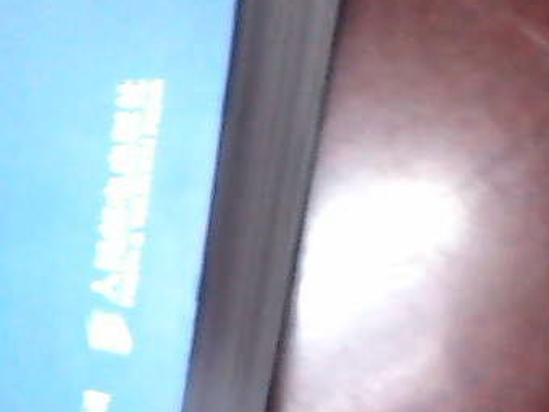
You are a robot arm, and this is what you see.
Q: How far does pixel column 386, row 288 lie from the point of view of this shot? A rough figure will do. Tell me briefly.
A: The distance between the lens and pixel column 386, row 288 is 4 in.
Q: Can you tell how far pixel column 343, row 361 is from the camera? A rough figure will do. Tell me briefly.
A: The estimated depth of pixel column 343, row 361 from the camera is 4 in.
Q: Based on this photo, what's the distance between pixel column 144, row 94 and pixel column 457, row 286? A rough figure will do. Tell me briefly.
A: Pixel column 144, row 94 and pixel column 457, row 286 are 2 in apart.
